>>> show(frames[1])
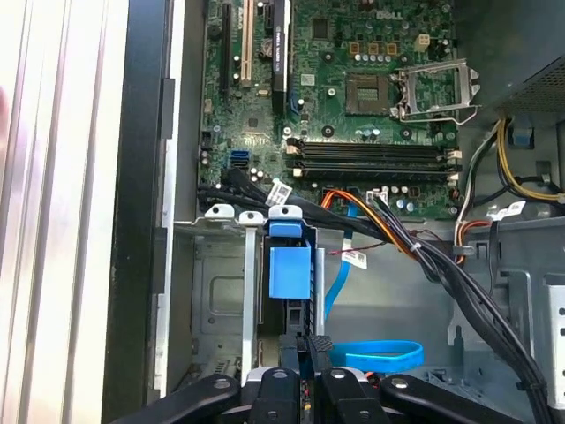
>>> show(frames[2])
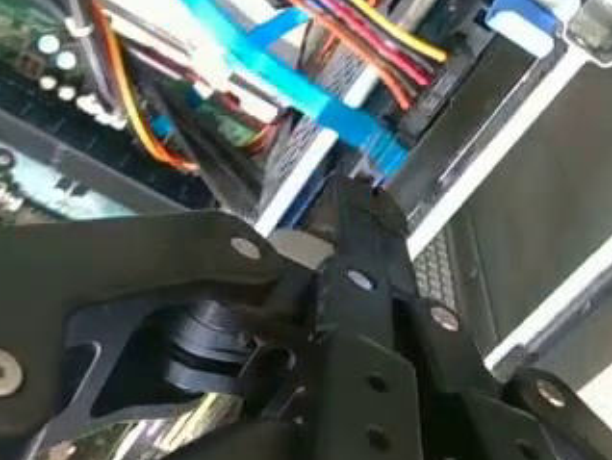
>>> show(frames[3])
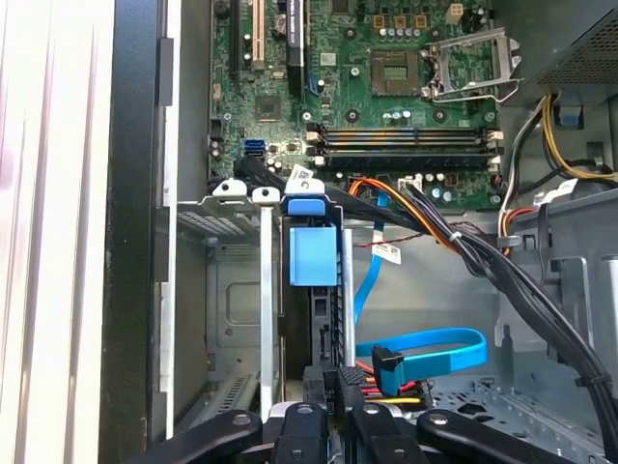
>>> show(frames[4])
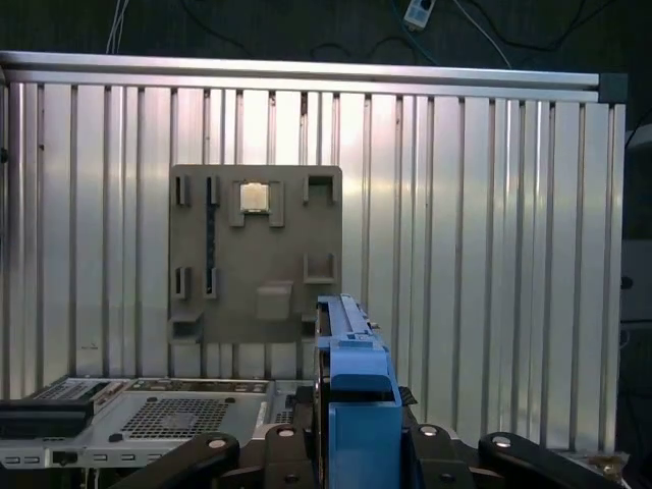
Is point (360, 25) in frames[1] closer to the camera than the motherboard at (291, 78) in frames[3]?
No

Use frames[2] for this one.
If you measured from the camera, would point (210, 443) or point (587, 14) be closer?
Point (210, 443)

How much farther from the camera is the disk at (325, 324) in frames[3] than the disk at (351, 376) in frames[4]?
58 millimeters

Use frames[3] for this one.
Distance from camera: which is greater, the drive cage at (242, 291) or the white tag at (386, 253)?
The drive cage

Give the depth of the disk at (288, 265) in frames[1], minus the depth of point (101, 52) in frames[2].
-108 millimeters

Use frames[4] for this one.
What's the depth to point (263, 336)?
498 millimeters

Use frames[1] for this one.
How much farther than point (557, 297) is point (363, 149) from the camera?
151 millimeters

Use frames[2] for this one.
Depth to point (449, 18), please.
199 millimeters

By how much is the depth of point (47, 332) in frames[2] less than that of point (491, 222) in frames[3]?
244 millimeters

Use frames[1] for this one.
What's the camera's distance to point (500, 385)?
274 millimeters

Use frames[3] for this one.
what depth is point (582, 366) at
197 millimeters

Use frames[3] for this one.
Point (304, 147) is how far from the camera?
324 millimeters

